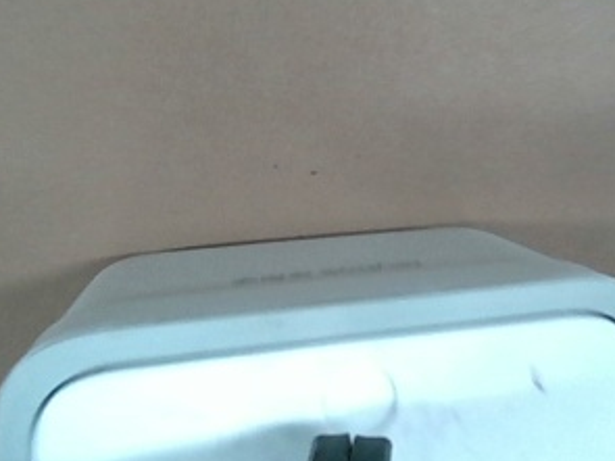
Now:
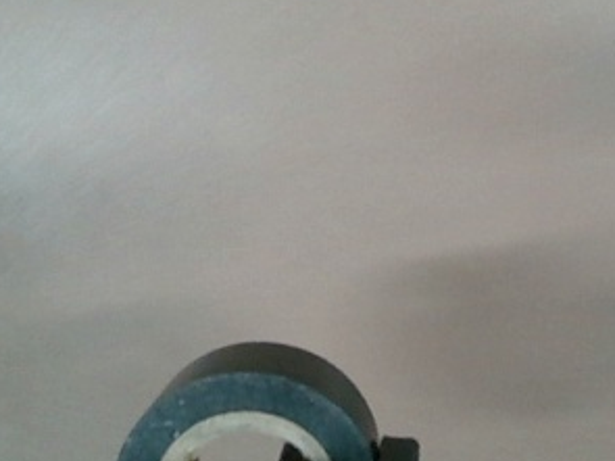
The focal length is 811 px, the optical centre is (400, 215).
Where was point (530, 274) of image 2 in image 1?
out of view
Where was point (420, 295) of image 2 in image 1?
out of view
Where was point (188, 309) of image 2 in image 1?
out of view
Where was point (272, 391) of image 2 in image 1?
moved
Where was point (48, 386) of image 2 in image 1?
out of view
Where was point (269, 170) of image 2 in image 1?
out of view
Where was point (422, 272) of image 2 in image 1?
out of view
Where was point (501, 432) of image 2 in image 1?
out of view
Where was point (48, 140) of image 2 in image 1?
out of view
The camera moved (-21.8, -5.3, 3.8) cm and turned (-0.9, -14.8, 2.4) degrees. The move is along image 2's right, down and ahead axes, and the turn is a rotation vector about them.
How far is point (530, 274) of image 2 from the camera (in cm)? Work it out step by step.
Same point in image 1: out of view, so can't triangulate
Depth by eye ≈ 25.0 cm
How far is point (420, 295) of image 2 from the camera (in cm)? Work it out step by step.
Same point in image 1: out of view, so can't triangulate
Depth by eye ≈ 25.2 cm
